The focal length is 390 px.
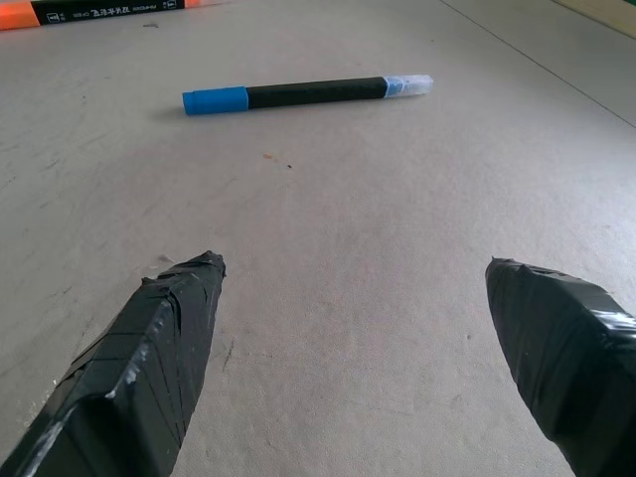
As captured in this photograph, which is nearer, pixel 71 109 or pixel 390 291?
pixel 390 291

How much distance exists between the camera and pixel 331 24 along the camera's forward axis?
0.268 meters

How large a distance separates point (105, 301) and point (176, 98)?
0.116m

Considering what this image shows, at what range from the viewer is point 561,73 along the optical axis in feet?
0.923

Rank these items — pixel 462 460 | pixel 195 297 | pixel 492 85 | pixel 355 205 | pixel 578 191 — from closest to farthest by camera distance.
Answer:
pixel 195 297 < pixel 462 460 < pixel 355 205 < pixel 578 191 < pixel 492 85

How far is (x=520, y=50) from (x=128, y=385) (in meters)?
0.341

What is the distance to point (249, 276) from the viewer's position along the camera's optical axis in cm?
15.2

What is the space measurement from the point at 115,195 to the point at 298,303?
91mm

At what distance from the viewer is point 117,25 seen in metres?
0.229

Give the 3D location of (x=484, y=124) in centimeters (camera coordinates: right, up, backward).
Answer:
(10.3, 6.8, -23.2)

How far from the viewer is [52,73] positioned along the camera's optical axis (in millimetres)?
199

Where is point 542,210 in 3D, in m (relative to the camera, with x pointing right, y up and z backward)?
(0.118, 0.015, -0.199)

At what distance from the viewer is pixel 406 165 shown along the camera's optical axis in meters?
0.203

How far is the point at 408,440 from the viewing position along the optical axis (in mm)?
128

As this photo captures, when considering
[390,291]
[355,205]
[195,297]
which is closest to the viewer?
[195,297]

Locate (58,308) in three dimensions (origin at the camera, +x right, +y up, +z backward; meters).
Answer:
(-0.089, -0.024, -0.136)

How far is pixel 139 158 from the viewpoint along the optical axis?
17.9cm

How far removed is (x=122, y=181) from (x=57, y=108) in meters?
0.058

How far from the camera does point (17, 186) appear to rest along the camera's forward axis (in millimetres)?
160

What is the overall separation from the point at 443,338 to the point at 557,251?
8.3 centimetres

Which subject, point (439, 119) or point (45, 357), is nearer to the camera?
point (45, 357)

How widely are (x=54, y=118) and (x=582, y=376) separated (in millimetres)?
220

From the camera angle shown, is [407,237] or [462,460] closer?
[462,460]
